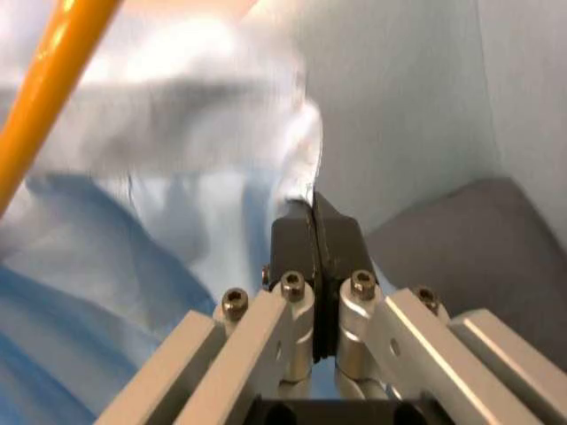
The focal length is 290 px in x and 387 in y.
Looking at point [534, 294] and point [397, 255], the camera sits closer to point [534, 294].
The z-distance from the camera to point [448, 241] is 0.50 m.
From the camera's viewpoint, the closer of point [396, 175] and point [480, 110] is point [480, 110].
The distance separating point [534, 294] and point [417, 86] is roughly 0.28 m.
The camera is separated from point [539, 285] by 0.40 m.
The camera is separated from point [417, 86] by 0.45 m.
